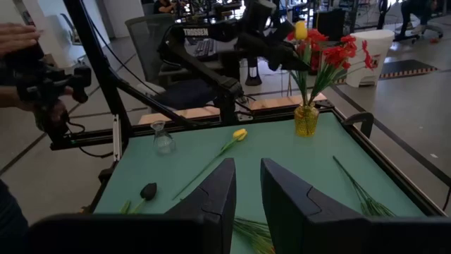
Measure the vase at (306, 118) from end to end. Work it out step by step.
Actual size ≈ 9.5 cm
Edges: (306, 106), (306, 136)
Apparent size = 136 − 106 = 30 px
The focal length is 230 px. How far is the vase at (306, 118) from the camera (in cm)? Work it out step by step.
Depth = focal length × actual size ÷ apparent size = 230 × 9.5 ÷ 30 = 72.8 cm
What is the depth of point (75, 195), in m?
1.812
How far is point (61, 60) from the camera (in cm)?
492.5
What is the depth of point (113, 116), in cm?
75.5
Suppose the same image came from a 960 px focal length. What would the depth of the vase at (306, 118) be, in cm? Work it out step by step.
Depth = focal length × actual size ÷ apparent size = 960 × 9.5 ÷ 30 = 304.0 cm
